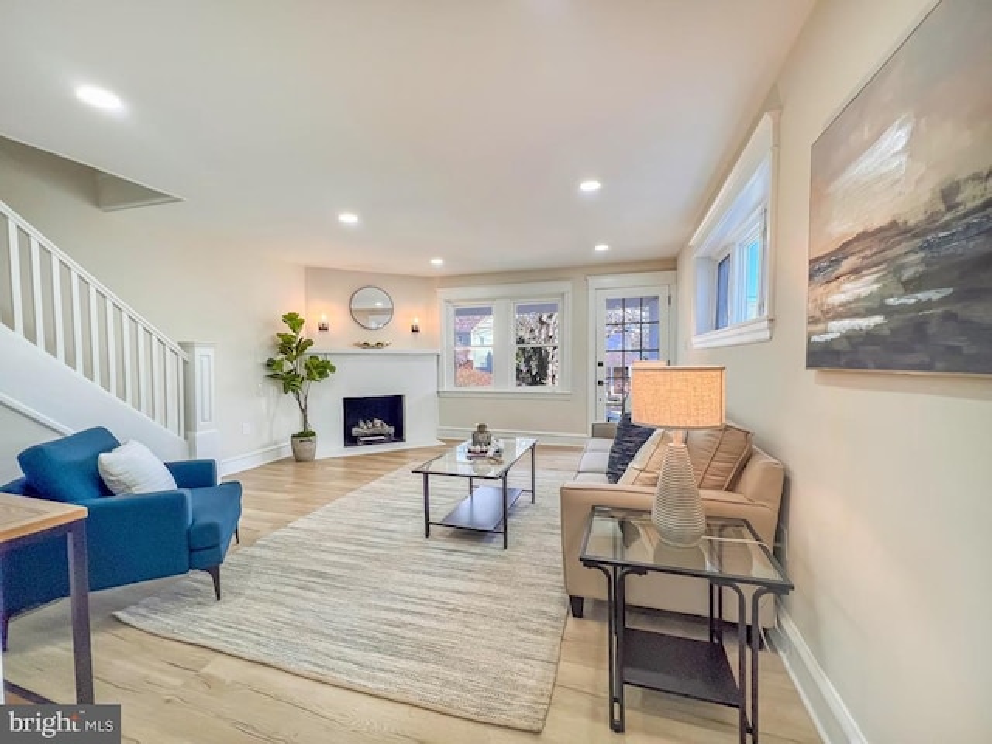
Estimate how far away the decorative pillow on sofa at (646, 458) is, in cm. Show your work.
Opposite edges: (668, 431), (636, 485)
True size ≈ 30.7 cm
Size in the image = sqrt((668 - 636)^2 + (485 - 431)^2) = 63 px
Focal length ≈ 430 px
Depth = focal length * true size / size in the image = 430 * 30.7 / 63 = 209.5 cm
